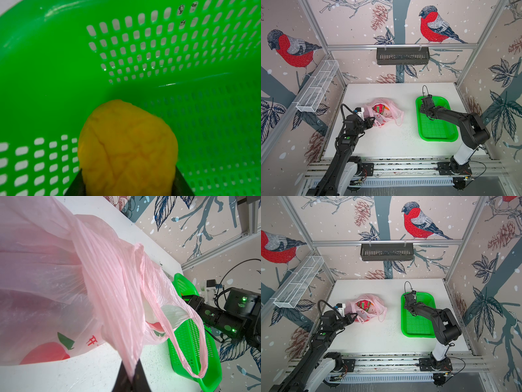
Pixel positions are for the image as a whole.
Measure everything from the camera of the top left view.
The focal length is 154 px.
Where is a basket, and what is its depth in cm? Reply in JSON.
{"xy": [29, 67], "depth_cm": 8.4}
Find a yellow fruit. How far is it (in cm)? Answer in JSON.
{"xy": [128, 145], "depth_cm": 7.5}
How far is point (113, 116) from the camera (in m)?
0.083
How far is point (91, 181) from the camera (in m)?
0.073
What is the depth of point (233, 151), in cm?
13.6
